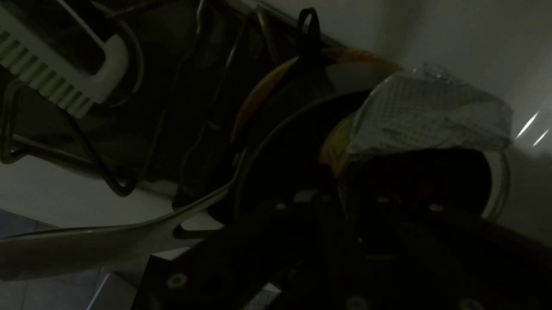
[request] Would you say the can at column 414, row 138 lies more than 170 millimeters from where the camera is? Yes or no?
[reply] No
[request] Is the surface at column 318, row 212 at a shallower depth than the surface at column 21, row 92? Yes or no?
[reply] Yes
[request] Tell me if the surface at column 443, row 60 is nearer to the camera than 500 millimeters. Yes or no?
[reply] Yes
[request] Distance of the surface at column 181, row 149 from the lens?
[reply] About 326 millimeters
